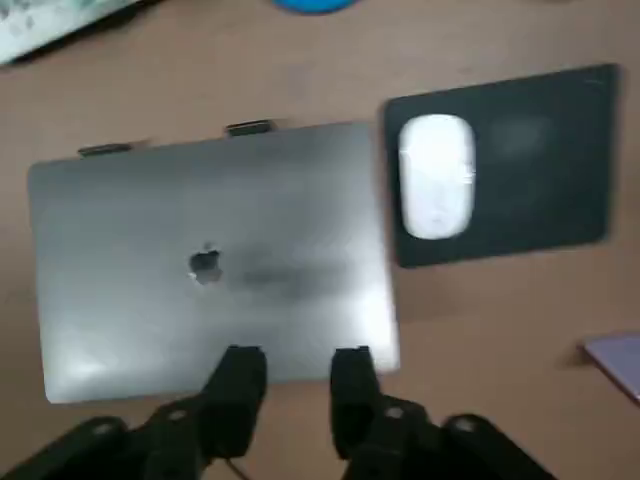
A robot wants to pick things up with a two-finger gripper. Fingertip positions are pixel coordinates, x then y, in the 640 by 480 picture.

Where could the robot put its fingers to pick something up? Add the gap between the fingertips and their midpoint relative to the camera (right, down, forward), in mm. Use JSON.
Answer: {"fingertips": [[388, 182], [474, 173]], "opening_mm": 81, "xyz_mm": [101, -62, 362]}

